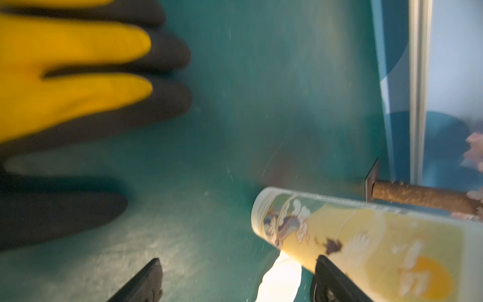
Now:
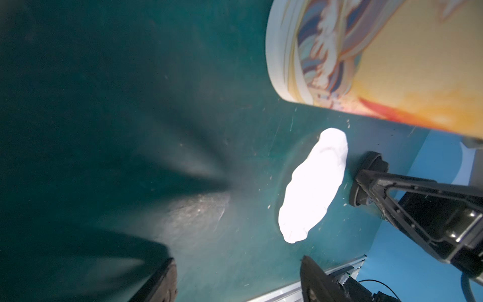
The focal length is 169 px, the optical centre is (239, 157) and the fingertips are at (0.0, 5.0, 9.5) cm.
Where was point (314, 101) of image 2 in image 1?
[269, 241]
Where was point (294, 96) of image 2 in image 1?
[263, 233]
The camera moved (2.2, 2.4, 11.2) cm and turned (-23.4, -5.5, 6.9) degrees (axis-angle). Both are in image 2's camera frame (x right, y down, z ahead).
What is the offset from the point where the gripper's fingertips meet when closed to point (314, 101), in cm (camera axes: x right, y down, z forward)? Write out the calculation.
Same point in image 1: (269, 241)
Lens distortion: small, but non-square pixels can throw off triangulation
Depth ≈ 8.6 cm
Right of the camera = (x - centre x) * depth / focal length = (314 - 239) * 8.6 / 169 = 3.8 cm
Down from the camera = (y - centre y) * depth / focal length = (101 - 157) * 8.6 / 169 = -2.8 cm
Offset = (right, down, depth) - fingertips = (3.8, -2.8, 8.6) - (0.0, 5.0, 9.5) = (3.8, -7.8, -0.9) cm
Between the fingers? no
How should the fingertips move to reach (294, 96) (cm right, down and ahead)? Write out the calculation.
Same point in image 1: (263, 233)
Lens distortion: small, but non-square pixels can throw off triangulation
Depth ≈ 9.5 cm
Right of the camera ≈ 3.1 cm
Down from the camera ≈ -3.2 cm
Offset = (right, down, depth) - fingertips = (3.1, -3.2, 9.5) - (0.0, 5.0, 9.5) = (3.1, -8.2, 0.0) cm
Between the fingers? no
